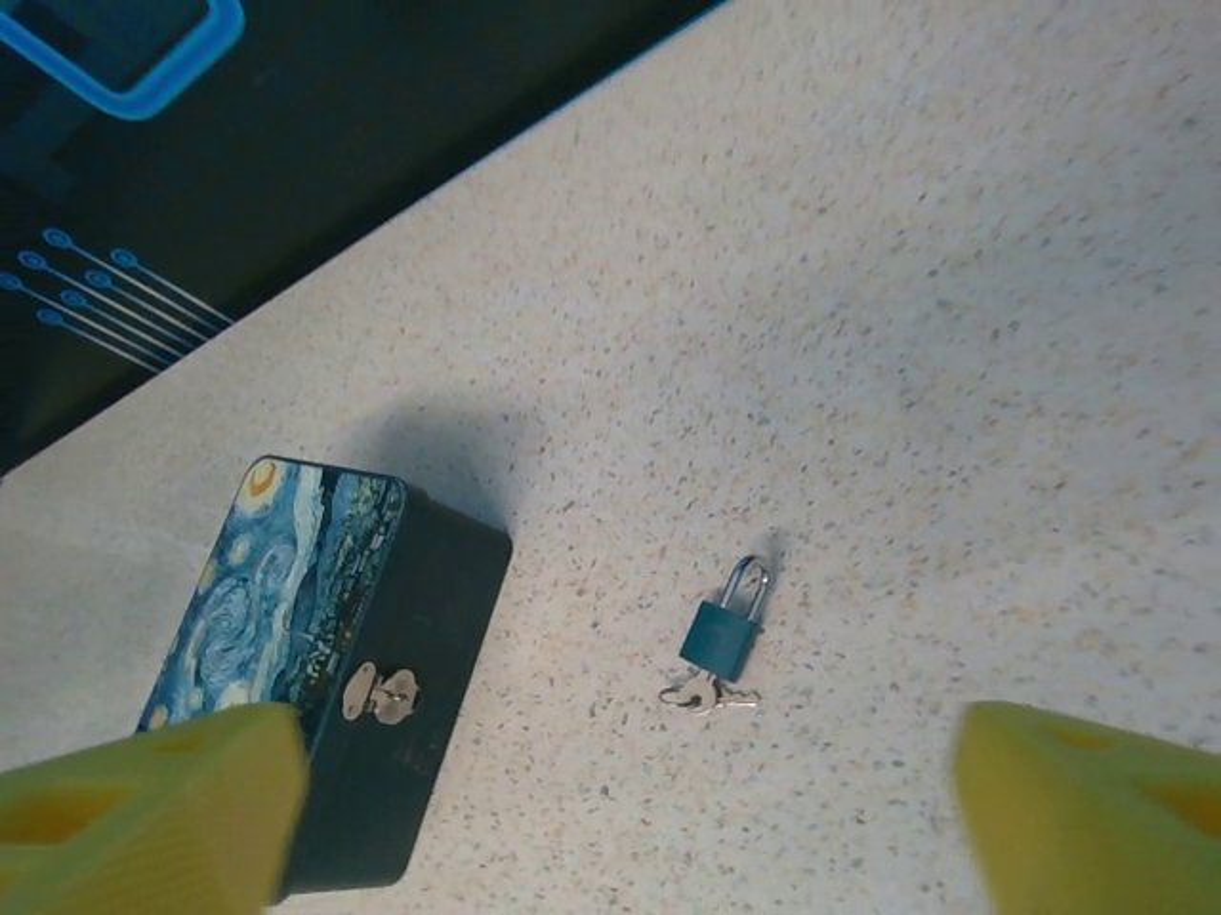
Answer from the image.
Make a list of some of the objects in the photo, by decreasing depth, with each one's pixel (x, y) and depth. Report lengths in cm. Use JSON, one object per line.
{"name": "starry night metal box", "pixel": [361, 603], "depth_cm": 30.0}
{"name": "small silver key", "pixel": [703, 692], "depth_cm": 28.5}
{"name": "blue padlock", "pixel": [718, 641], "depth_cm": 28.1}

